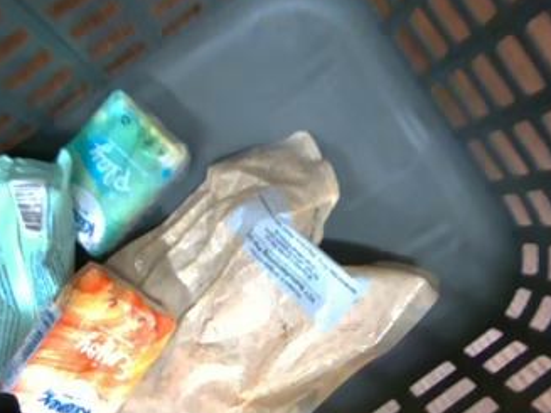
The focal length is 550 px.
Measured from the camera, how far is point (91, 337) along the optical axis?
9.92 inches

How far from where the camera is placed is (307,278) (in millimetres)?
255

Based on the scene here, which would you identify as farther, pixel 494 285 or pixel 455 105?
pixel 494 285

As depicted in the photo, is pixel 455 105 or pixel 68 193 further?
pixel 455 105

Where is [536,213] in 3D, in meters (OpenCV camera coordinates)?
(0.132, 0.004, 0.277)

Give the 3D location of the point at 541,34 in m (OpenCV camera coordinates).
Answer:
(0.098, -0.063, 0.205)

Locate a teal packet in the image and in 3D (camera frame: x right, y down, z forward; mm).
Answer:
(122, 164), at (-76, -21, 272)

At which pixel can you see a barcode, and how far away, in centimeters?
(32, 206), 25.8 centimeters

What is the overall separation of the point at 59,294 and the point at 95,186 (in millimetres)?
55

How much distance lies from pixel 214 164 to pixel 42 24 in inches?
4.54

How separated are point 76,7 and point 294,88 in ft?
0.43

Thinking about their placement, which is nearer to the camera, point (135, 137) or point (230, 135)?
point (135, 137)

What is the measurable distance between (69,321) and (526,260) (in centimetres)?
23.8

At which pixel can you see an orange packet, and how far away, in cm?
[93, 361], 25.4 cm

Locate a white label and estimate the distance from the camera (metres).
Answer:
(300, 267), 0.255 metres

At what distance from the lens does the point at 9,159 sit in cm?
26.3

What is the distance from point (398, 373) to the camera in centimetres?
31.0

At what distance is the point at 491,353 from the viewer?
0.28 meters

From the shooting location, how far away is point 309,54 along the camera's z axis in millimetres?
307

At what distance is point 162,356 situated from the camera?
0.902 ft

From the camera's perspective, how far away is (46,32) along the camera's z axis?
213mm
